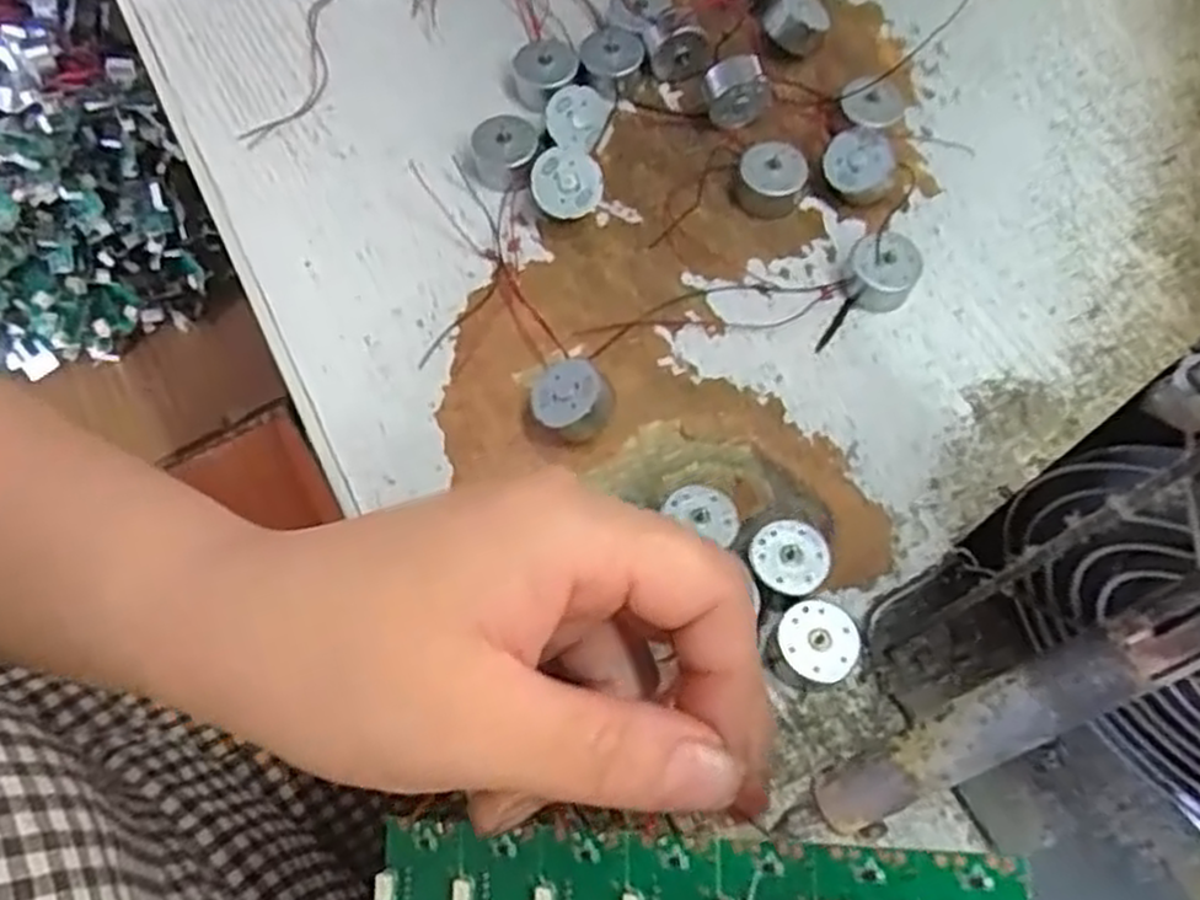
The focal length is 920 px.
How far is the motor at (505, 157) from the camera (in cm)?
32.9
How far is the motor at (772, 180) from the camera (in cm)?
32.4
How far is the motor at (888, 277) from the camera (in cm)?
31.0
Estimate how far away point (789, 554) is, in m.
0.263
